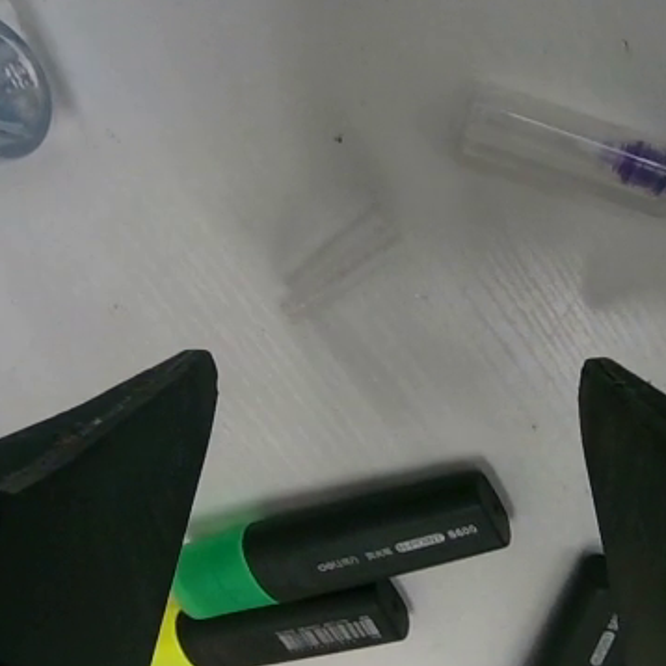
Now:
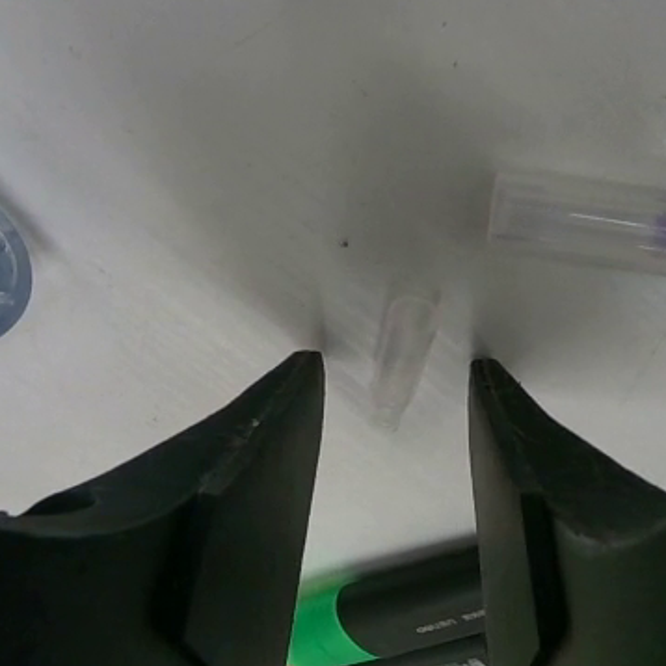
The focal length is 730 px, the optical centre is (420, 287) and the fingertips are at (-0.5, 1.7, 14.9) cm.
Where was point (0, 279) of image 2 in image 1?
[22, 113]
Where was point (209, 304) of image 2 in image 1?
[200, 185]
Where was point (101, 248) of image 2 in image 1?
[118, 112]
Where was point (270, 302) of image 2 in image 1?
[256, 192]
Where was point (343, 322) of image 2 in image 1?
[318, 220]
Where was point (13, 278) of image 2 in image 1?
[35, 114]
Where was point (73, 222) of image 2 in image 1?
[99, 85]
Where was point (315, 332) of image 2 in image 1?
[289, 226]
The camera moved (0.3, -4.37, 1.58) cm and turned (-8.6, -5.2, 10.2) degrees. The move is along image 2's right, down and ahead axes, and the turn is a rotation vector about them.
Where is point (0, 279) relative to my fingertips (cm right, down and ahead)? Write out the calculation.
Match in image 1: (22, 113)
Lens distortion: small
Without the rotation = (22, 113) rotated by (8.6, 5.2, -10.2) degrees = (57, 72)
Shift in y = 72 - 279 = -207 px
Pixels from centre = 72 - 287 = -215 px
Depth = (focal length * move down - pixels from centre * move ahead) / shift = (730 * (-4.37) - (-215) * 1.58) / (-207) = (-3190.1 - (-339.7)) / (-207) = -2850.4 / (-207) = 13.8 cm
Right of the camera = (x - centre x) * depth / focal length = (0 - 420) * 13.8 / 730 = -7.9 cm
Down from the camera = (y - centre y) * depth / focal length = (279 - 287) * 13.8 / 730 = -0.2 cm
Offset = (right, down, depth) - fingertips = (-7.9, -0.2, 13.8) - (-0.5, 1.7, 14.9) = (-7.4, -1.9, -1.1) cm
If I closed now, would that point be between the fingertips? no
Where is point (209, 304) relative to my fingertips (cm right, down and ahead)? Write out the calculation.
Match in image 1: (200, 185)
Lens distortion: small
Without the rotation = (200, 185) rotated by (8.6, 5.2, -10.2) degrees = (241, 110)
Shift in y = 110 - 304 = -194 px
Pixels from centre = 110 - 287 = -177 px
Depth = (focal length * move down - pixels from centre * move ahead) / shift = (730 * (-4.37) - (-177) * 1.58) / (-194) = (-3190.1 - (-279.66)) / (-194) = -2910.44 / (-194) = 15.0 cm
Right of the camera = (x - centre x) * depth / focal length = (209 - 420) * 15.0 / 730 = -4.3 cm
Down from the camera = (y - centre y) * depth / focal length = (304 - 287) * 15.0 / 730 = 0.3 cm
Offset = (right, down, depth) - fingertips = (-4.3, 0.3, 15.0) - (-0.5, 1.7, 14.9) = (-3.8, -1.4, 0.1) cm
If I closed now, would that point be between the fingertips? maybe
